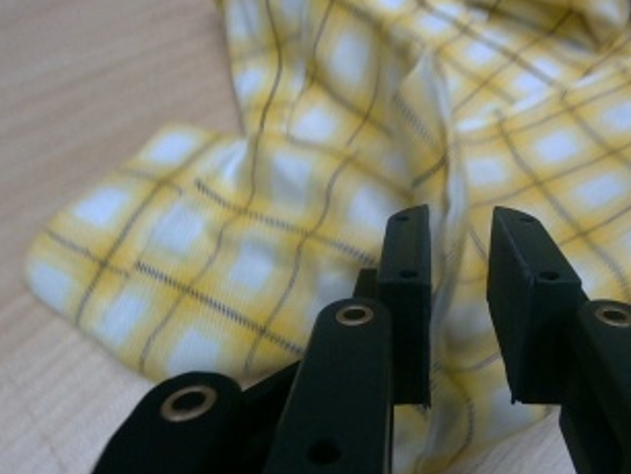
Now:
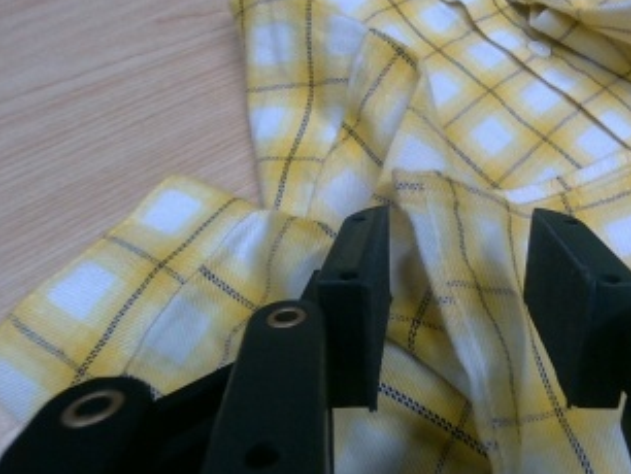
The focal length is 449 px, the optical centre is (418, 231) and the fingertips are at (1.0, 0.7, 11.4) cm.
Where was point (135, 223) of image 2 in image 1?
[140, 158]
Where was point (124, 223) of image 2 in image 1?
[132, 158]
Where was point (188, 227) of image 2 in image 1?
[184, 155]
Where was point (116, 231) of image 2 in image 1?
[126, 164]
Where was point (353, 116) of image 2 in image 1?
[311, 63]
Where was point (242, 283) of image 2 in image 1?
[230, 194]
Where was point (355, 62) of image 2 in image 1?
[303, 18]
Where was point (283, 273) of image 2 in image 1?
[265, 180]
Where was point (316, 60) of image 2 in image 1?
[277, 24]
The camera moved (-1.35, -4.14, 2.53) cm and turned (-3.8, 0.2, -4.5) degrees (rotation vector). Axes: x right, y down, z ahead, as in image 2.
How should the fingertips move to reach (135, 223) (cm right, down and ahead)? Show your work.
Match in image 1: (140, 158)
Lens distortion: small
Without the rotation = (140, 158) rotated by (3.8, -0.2, 4.5) degrees = (142, 105)
Shift in y = 105 − 223 = -118 px
Pixels from centre = 105 − 231 = -126 px
Depth = (focal length × move down − pixels from centre × move ahead) ÷ shift = (449 × (-4.14) − (-126) × 2.53) ÷ (-118) = (-1858.86 − (-318.78)) ÷ (-118) = -1540.08 ÷ (-118) = 13.1 cm
Right of the camera = (x − centre x) × depth ÷ focal length = (135 − 418) × 13.1 ÷ 449 = -8.3 cm
Down from the camera = (y − centre y) × depth ÷ focal length = (223 − 231) × 13.1 ÷ 449 = -0.2 cm
Offset = (right, down, depth) − fingertips = (-8.3, -0.2, 13.1) − (1.0, 0.7, 11.4) = (-9.3, -0.9, 1.7) cm
Between the fingers? no
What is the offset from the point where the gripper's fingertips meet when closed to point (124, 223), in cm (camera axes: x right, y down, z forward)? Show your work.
Match in image 1: (132, 158)
Lens distortion: small
Without the rotation = (132, 158) rotated by (3.8, -0.2, 4.5) degrees = (133, 104)
Shift in y = 104 − 223 = -119 px
Pixels from centre = 104 − 231 = -127 px
Depth = (focal length × move down − pixels from centre × move ahead) ÷ shift = (449 × (-4.14) − (-127) × 2.53) ÷ (-119) = (-1858.86 − (-321.31)) ÷ (-119) = -1537.55 ÷ (-119) = 12.9 cm
Right of the camera = (x − centre x) × depth ÷ focal length = (124 − 418) × 12.9 ÷ 449 = -8.4 cm
Down from the camera = (y − centre y) × depth ÷ focal length = (223 − 231) × 12.9 ÷ 449 = -0.2 cm
Offset = (right, down, depth) − fingertips = (-8.4, -0.2, 12.9) − (1.0, 0.7, 11.4) = (-9.4, -0.9, 1.5) cm
Between the fingers? no
